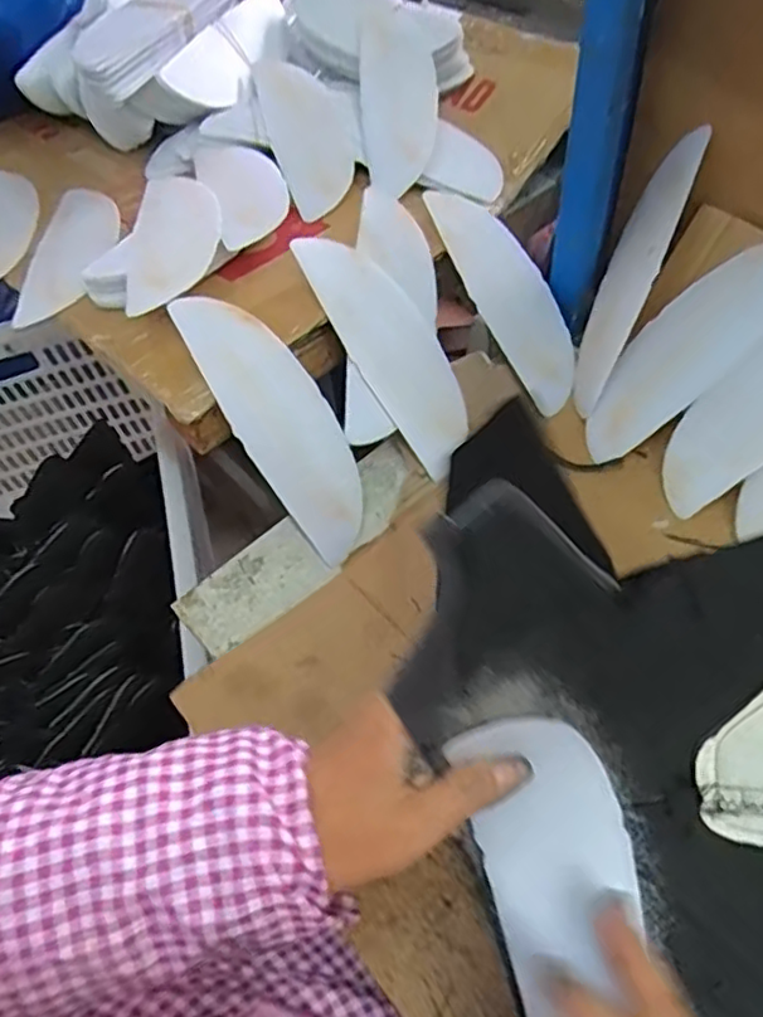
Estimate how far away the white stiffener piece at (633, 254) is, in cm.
53.4
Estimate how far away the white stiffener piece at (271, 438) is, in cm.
50.5
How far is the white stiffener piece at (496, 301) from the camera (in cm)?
58.4
